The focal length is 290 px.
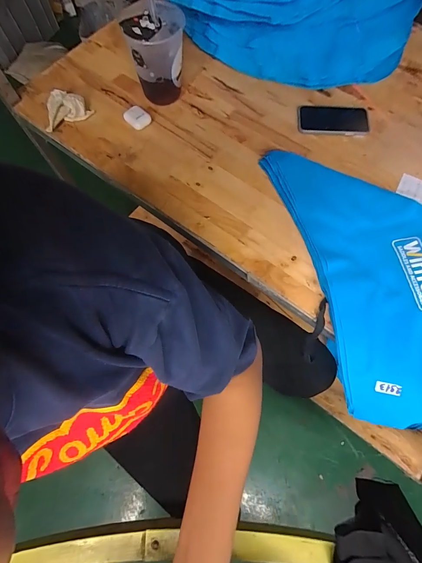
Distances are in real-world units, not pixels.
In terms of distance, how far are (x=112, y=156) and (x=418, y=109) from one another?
678mm

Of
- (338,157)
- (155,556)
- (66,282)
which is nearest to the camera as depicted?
(66,282)

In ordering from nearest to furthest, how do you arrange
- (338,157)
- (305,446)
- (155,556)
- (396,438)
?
(155,556)
(338,157)
(396,438)
(305,446)

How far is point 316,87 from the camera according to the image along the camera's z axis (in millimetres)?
655

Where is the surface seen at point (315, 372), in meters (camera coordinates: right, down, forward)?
(0.207, 0.181, 0.583)

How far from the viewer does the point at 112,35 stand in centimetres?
72.7

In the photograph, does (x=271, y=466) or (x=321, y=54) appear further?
(x=271, y=466)

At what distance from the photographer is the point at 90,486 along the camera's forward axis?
1.073 m

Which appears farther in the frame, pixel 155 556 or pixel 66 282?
pixel 155 556

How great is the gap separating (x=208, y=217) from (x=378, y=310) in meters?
0.325

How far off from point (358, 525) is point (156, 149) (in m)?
0.768

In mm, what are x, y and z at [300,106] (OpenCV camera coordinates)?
(194, -377, 635)

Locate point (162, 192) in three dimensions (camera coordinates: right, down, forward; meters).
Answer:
(-0.095, -0.175, 0.575)

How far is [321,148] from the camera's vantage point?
60.8cm

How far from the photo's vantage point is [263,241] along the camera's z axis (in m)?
0.537

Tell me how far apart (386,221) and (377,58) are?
15.30 inches

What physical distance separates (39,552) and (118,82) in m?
0.917

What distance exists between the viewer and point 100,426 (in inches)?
12.82

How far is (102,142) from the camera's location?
0.621 metres

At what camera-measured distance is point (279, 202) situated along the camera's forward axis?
561 millimetres

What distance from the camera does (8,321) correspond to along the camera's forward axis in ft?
0.525

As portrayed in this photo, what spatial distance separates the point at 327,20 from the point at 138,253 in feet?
2.119

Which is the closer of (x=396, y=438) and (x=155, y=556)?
(x=155, y=556)
